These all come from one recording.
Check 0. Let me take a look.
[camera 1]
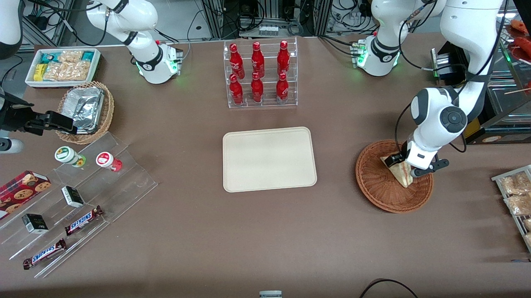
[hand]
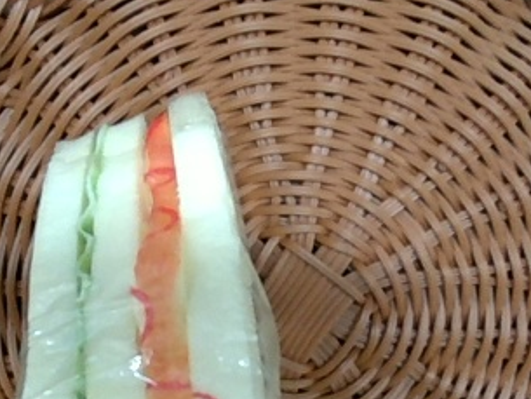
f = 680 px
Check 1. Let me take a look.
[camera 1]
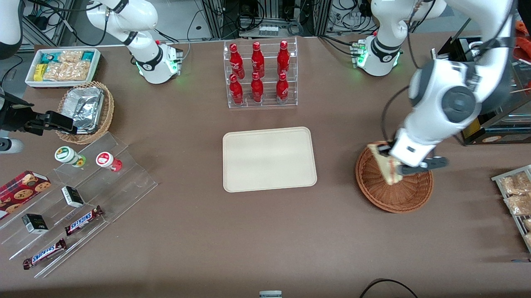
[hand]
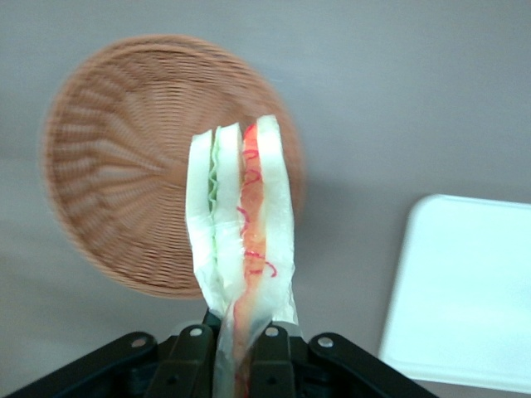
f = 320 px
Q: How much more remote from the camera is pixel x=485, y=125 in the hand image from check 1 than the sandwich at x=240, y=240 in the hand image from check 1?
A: Approximately 234 mm.
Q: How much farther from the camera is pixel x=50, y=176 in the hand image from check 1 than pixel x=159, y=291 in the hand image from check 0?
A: 224 mm.
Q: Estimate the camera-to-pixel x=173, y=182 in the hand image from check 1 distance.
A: Approximately 398 mm.
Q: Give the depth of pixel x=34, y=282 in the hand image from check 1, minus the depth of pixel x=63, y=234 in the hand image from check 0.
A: 306 mm.
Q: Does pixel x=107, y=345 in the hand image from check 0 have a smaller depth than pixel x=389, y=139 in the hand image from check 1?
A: Yes.
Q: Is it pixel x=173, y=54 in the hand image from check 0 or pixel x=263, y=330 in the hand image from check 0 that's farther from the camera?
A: Pixel x=173, y=54 in the hand image from check 0.
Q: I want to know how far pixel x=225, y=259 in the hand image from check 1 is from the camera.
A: Approximately 140 mm.
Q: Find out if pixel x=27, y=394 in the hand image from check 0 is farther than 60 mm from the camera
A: Yes.
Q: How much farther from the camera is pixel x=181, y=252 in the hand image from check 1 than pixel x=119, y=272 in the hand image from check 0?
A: 279 mm.
